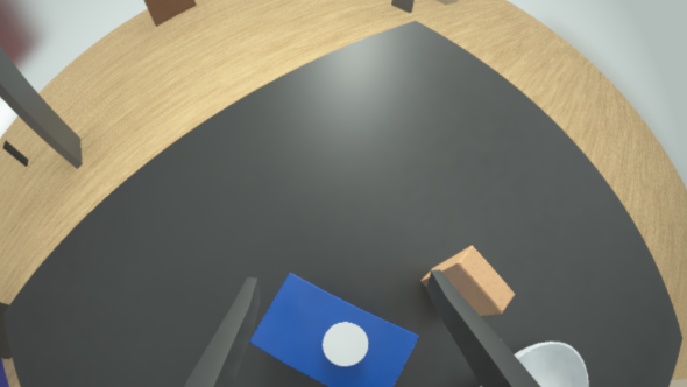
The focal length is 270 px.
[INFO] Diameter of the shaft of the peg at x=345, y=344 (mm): 21
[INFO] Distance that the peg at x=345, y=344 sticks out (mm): 6
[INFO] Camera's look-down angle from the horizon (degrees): 63
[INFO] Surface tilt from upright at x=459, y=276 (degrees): 0
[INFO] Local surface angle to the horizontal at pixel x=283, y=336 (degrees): 0
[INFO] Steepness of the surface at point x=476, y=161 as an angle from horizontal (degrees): 0
